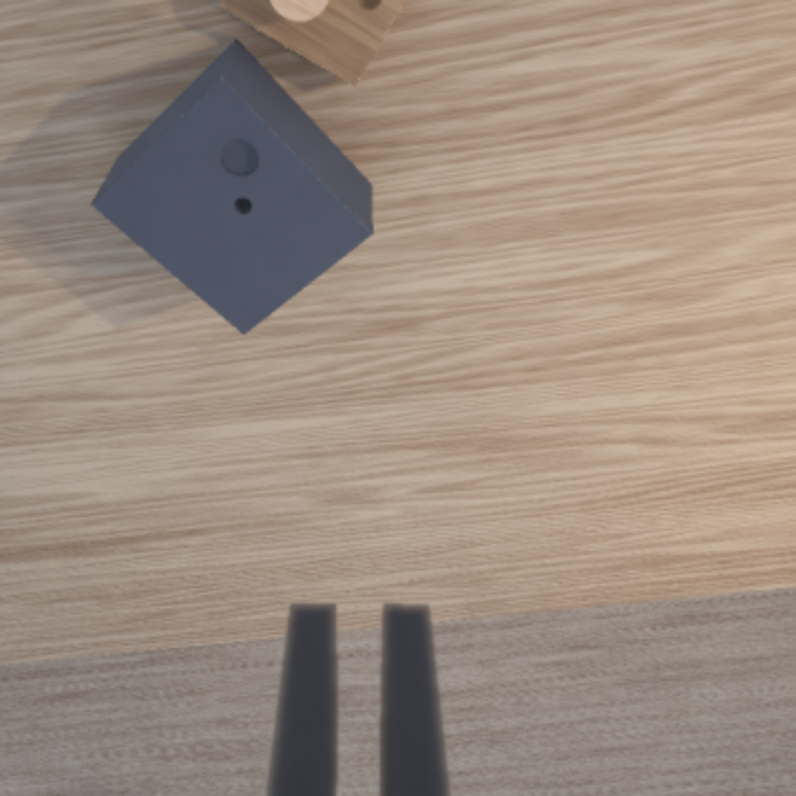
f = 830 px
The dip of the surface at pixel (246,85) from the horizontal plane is 89°.
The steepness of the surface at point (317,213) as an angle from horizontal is 0°.
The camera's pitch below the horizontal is 51°.
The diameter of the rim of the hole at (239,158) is 0.7 inches.
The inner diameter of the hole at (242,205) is 0.3 inches.
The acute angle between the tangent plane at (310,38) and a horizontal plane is 0°.
